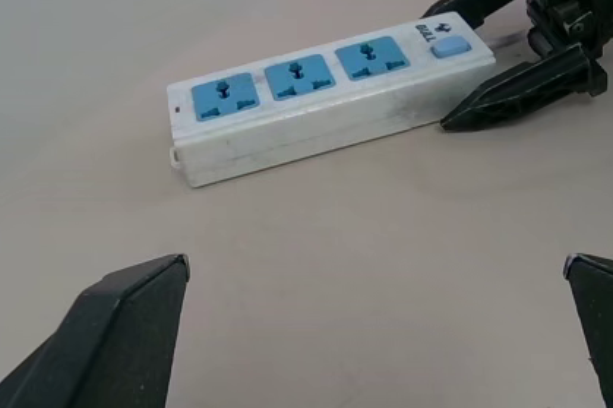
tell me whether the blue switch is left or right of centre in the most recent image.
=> right
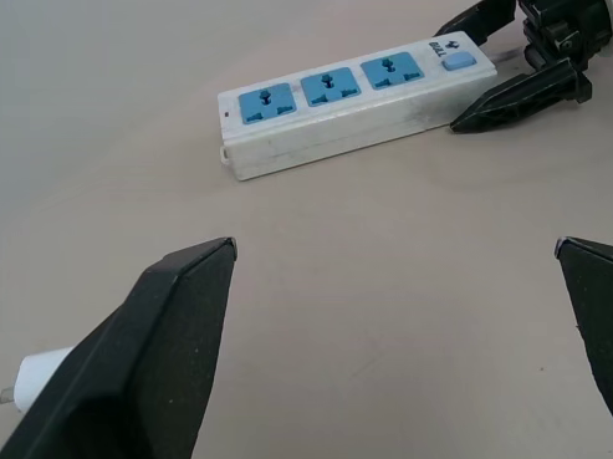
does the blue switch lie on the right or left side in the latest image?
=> right
